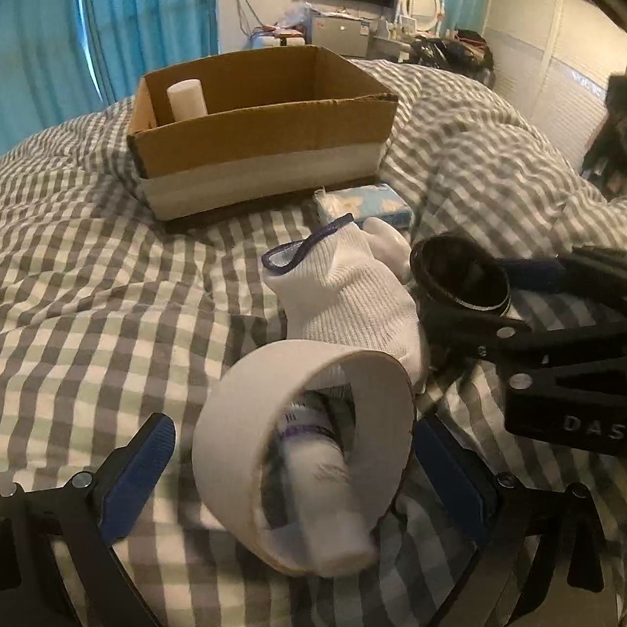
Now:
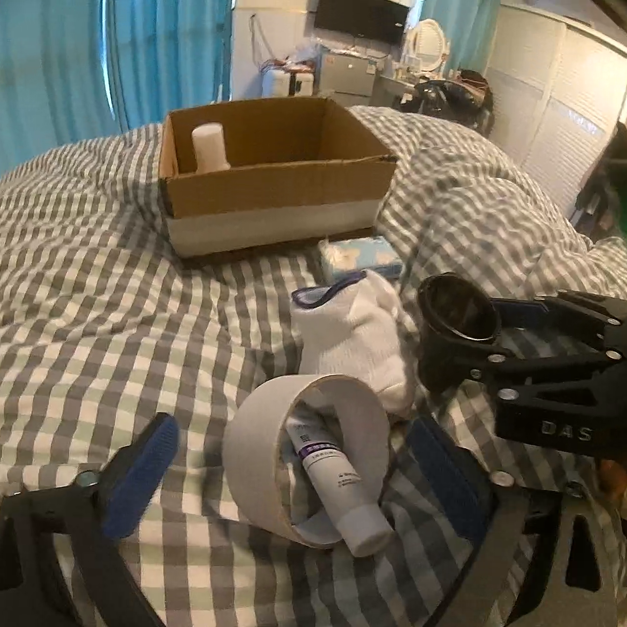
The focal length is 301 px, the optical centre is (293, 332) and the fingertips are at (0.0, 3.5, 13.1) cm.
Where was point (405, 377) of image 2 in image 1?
[416, 344]
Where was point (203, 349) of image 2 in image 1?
[179, 319]
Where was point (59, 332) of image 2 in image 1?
[23, 316]
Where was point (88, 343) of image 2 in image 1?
[50, 325]
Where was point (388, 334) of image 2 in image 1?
[386, 294]
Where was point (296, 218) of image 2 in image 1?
[287, 168]
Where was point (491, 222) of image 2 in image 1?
[507, 166]
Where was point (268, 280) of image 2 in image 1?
[259, 237]
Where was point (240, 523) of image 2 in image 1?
[220, 531]
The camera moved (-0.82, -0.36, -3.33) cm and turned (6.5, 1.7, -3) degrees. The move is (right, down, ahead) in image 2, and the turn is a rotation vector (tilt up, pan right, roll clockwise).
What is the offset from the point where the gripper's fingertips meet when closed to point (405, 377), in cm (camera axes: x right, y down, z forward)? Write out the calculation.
Same point in image 1: (416, 344)
Lens distortion: small
With the camera's turn undone = (416, 344) rotated by (-6.5, -1.7, 3) degrees = (405, 384)
Disparity in y = 384 - 377 = 7 px, too small to triangulate
Estimated depth ~ 15.9 cm
Right of the camera ~ 6.3 cm
Down from the camera ~ 2.5 cm
Offset = (right, down, depth) - fingertips = (6.3, 2.5, 15.9) - (0.0, 3.5, 13.1) = (6.3, -1.0, 2.8) cm
Between the fingers? no
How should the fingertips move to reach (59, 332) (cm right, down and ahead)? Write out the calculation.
Same point in image 1: (23, 316)
Lens distortion: too large to triangulate
Estimated depth ~ 14.8 cm
Right of the camera ~ -14.8 cm
Down from the camera ~ 0.0 cm
Offset = (right, down, depth) - fingertips = (-14.8, 0.0, 14.8) - (0.0, 3.5, 13.1) = (-14.8, -3.5, 1.7) cm
Between the fingers? no
